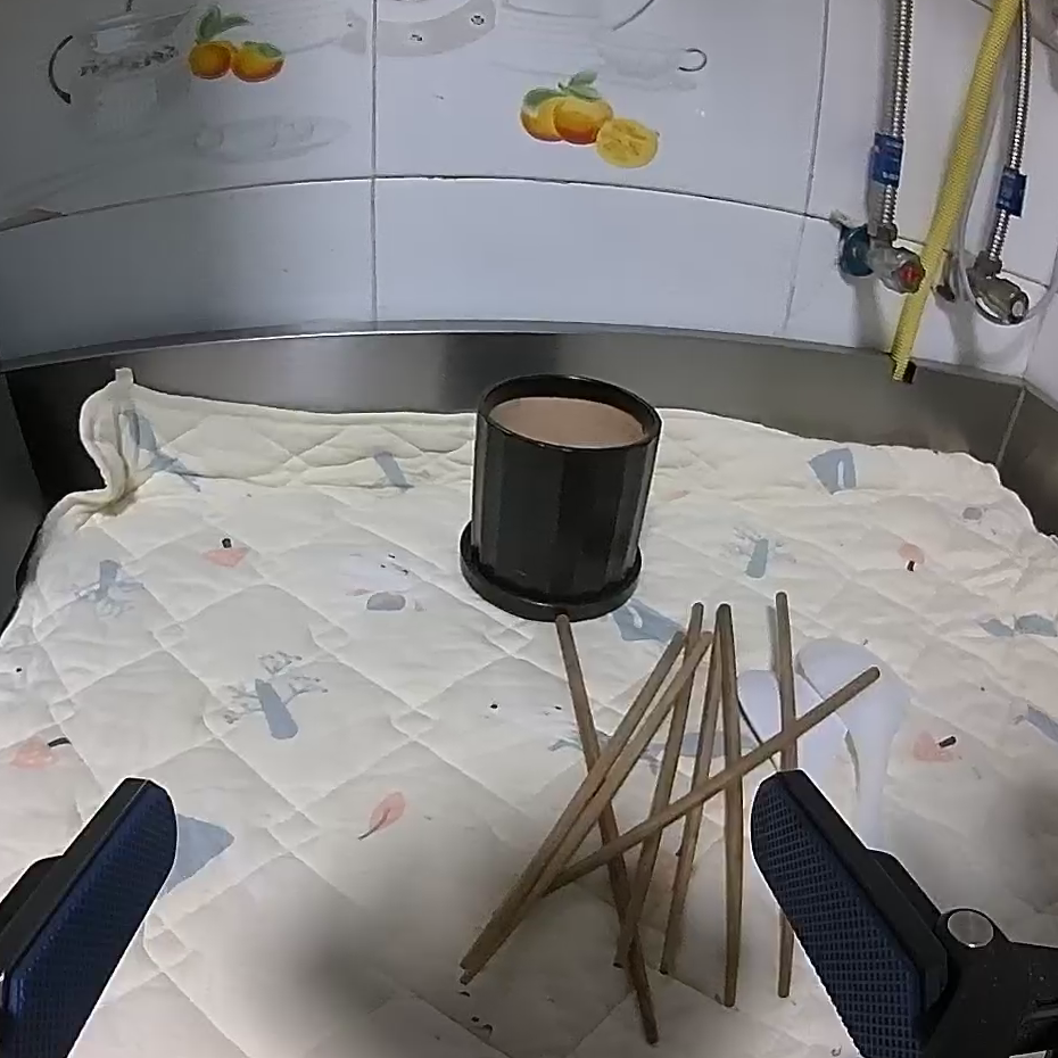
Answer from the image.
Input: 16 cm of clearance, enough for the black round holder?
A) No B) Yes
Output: B)
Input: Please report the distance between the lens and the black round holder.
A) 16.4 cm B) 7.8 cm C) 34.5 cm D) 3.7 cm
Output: C)
